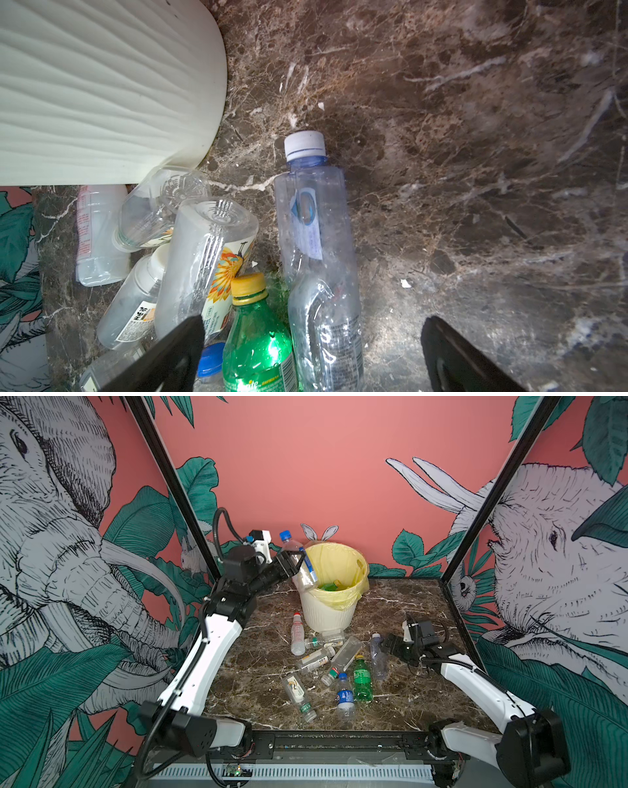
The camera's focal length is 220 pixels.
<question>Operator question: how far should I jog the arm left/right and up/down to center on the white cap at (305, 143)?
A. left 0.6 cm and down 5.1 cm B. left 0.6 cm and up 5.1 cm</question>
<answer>B. left 0.6 cm and up 5.1 cm</answer>
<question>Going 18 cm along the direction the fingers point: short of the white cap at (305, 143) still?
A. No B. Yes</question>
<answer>A. No</answer>
